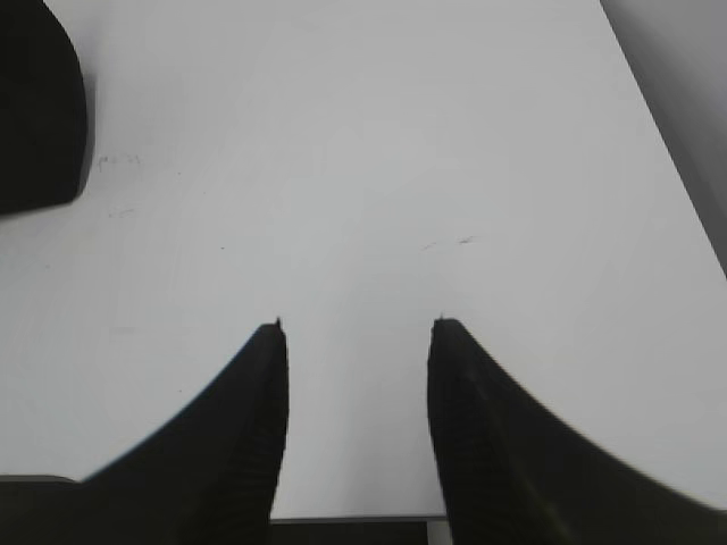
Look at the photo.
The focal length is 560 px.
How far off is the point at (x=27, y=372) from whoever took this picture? Approx. 332 mm.
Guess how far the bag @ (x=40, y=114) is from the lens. Approx. 363 mm.
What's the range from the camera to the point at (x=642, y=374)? Approx. 328 mm.
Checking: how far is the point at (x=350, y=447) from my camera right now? Approx. 307 mm.
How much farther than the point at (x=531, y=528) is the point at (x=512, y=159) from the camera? Approx. 358 mm.
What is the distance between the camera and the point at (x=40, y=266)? Approx. 372 mm.
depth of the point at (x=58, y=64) Approx. 404 mm.
